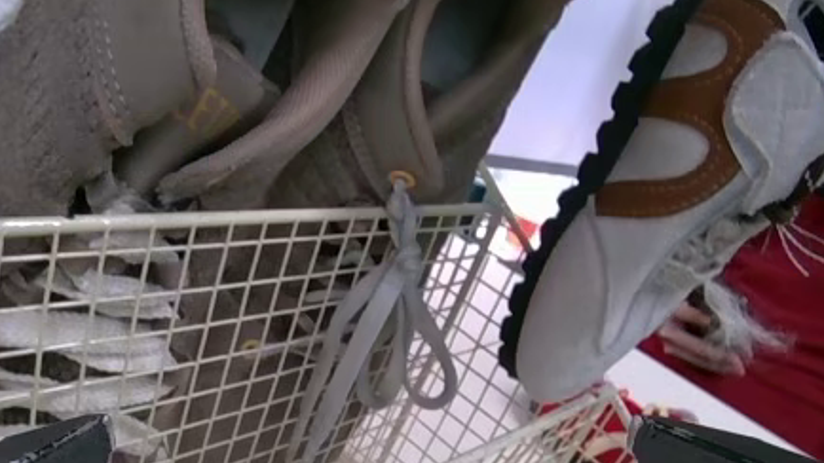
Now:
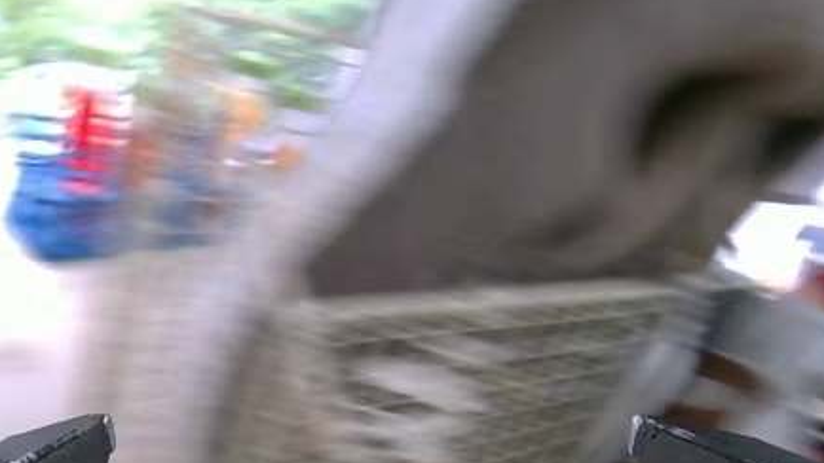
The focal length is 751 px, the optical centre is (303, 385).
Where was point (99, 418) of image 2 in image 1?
on the gripper
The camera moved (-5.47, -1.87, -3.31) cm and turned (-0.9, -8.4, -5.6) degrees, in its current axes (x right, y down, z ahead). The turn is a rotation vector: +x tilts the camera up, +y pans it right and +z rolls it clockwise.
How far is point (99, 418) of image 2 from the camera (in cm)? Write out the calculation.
Same point in image 1: it moves with the camera, so can't triangulate
Depth ≈ 9.7 cm
